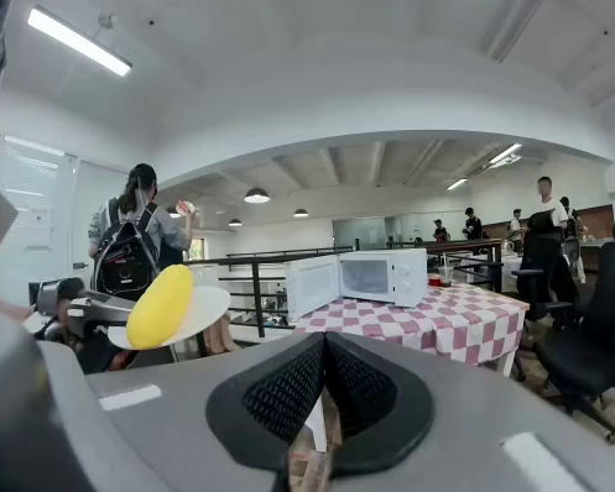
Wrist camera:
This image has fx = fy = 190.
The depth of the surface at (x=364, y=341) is 9.5 centimetres.
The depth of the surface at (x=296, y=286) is 79.5 centimetres.
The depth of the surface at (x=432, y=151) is 365.8 centimetres.
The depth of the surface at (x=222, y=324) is 181.3 centimetres.
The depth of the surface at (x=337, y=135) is 168.8 centimetres.
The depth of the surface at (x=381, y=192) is 549.4 centimetres.
